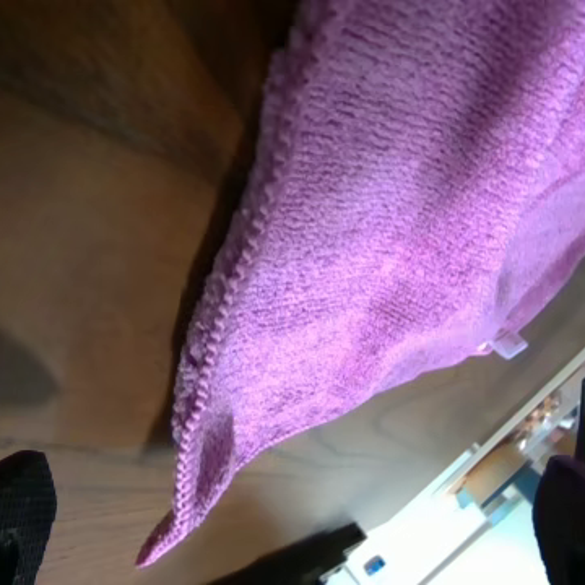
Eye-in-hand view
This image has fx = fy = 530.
> Find the offset of the purple cloth at (476,119) from the fingertip point, expressed in the gripper frame. Answer in inches. A rough figure will do.
Right: 2 inches, up: 2 inches, forward: 2 inches.
